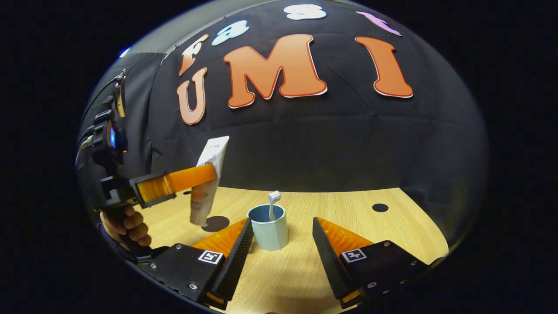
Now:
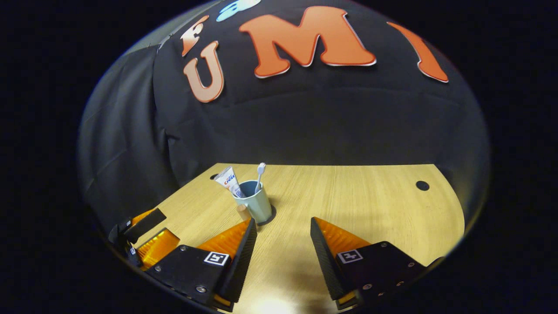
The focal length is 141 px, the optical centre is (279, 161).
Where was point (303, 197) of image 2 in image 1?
hidden
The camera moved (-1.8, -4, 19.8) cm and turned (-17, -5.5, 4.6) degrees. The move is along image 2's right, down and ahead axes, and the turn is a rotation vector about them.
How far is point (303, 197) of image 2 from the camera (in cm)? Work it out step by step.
Same point in image 1: hidden, so can't triangulate
Depth ≈ 32.6 cm
